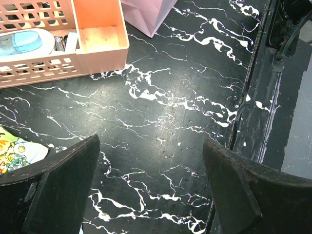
Q: Along the gripper's axis, how far is the green-yellow packet located at (17, 151) ahead of the jaws?
[A] 4.3 centimetres [B] 6.2 centimetres
A: [B] 6.2 centimetres
Q: Relative to where the hand is now, is the green-yellow packet located at (17, 151) left or right?
[A] left [B] right
A: [A] left
